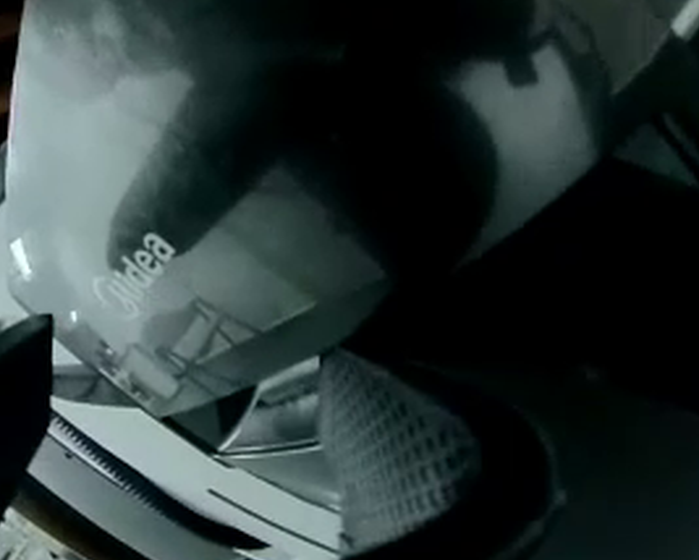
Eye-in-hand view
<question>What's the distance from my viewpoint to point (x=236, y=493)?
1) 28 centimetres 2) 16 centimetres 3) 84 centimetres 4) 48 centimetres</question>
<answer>4</answer>
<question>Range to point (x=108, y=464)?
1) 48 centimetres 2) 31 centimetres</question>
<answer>1</answer>
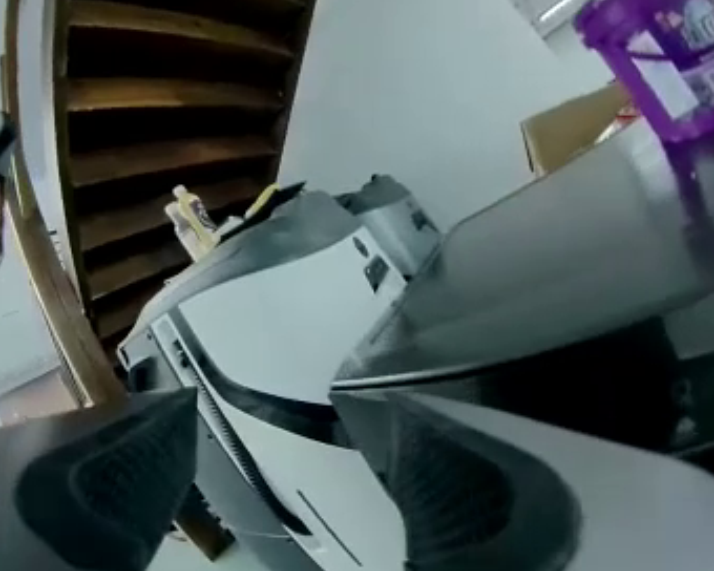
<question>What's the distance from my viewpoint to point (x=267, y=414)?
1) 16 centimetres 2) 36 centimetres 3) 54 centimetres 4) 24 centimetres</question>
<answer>3</answer>
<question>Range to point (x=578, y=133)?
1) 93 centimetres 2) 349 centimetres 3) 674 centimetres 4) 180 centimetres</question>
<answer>1</answer>
